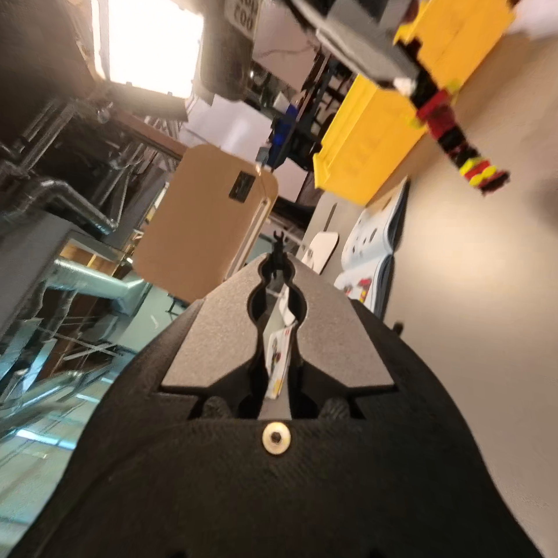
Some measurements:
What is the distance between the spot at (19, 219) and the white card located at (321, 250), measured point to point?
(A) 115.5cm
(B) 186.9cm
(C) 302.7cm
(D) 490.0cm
C
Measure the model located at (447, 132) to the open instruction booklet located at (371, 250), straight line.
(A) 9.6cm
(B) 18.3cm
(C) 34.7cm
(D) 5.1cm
B
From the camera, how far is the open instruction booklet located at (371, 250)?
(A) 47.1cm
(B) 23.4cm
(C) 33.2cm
C
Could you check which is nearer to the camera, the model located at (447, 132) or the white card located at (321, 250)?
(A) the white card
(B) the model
B
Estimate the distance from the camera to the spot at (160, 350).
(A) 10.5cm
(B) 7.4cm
B
